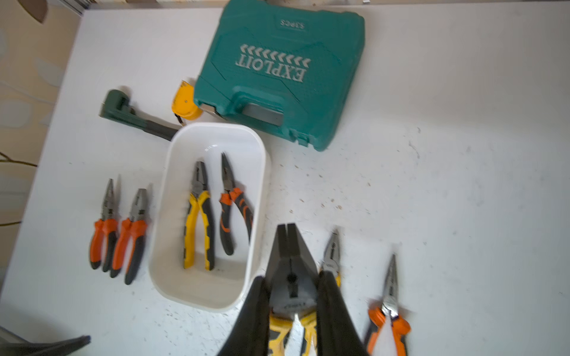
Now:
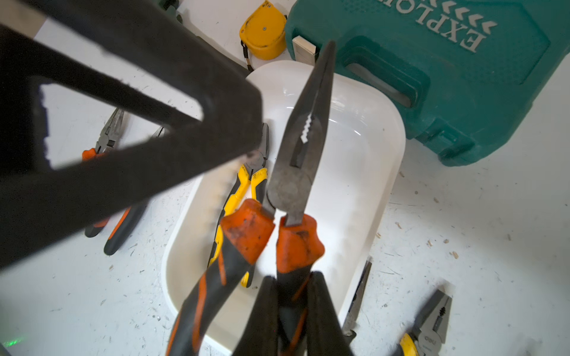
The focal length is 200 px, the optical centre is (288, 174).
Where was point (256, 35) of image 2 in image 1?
[182, 107]
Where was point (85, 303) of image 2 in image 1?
[123, 321]
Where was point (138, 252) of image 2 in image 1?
[147, 276]
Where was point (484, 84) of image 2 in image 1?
[311, 100]
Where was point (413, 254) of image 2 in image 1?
[314, 215]
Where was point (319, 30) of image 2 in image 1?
[212, 97]
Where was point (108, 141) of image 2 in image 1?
[109, 210]
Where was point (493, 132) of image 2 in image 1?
[321, 127]
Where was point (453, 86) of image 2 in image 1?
[294, 107]
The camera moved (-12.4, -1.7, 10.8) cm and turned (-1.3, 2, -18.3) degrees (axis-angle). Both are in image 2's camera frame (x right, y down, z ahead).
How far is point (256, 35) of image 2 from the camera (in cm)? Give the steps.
Same point in image 1: (182, 107)
Lens distortion: small, but non-square pixels can throw off triangulation
Depth ≈ 25.8 cm
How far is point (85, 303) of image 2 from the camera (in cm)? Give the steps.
Same point in image 1: (123, 321)
Lens distortion: small, but non-square pixels can throw off triangulation
Depth ≈ 25.0 cm
